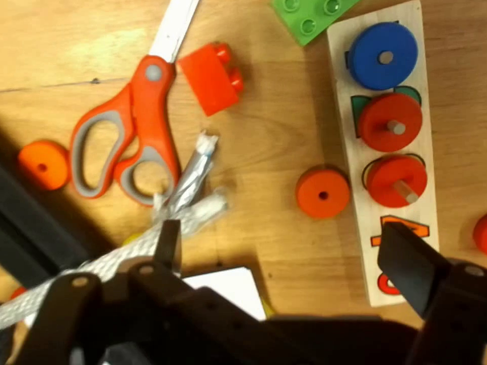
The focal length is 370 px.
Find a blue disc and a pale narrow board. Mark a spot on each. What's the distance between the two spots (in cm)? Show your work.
Blue disc: at (383, 55), depth ≈ 21.6 cm
Pale narrow board: at (355, 24), depth ≈ 22.3 cm
Offset across the image ≈ 2.4 cm
Depth offset = 22.3 - 21.6 = 0.7 cm
Distance = √(offset across the image² + depth offset²) = √(2.4² + 0.7²) = 2.5 cm
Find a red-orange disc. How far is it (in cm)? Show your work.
Location: (394, 107)
Opposite edges: (376, 149), (404, 94)
Size in the image = √((404 - 376)² + (149 - 94)²) = 62 px
Physical size ≈ 3.7 cm
Distance = focal length × physical size / size in the image = 370 × 3.7 / 62 = 22.1 cm
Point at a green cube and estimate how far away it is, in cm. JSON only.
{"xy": [308, 15], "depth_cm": 21.5}
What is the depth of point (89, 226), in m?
0.298
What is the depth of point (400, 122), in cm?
23.1
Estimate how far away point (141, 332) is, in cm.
11.6
